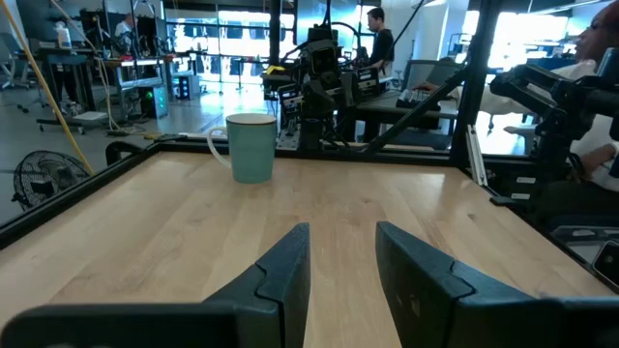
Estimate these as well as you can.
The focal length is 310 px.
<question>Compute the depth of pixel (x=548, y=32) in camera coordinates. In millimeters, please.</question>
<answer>3679 mm</answer>
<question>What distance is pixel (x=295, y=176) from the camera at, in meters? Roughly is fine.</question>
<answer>0.64 m</answer>
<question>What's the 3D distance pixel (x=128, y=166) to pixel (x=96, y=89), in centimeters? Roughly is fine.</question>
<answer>465 cm</answer>
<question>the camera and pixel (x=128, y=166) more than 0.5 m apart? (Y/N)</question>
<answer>Y</answer>
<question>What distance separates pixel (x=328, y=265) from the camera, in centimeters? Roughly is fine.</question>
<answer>38 cm</answer>
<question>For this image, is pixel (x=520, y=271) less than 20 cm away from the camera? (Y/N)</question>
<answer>N</answer>
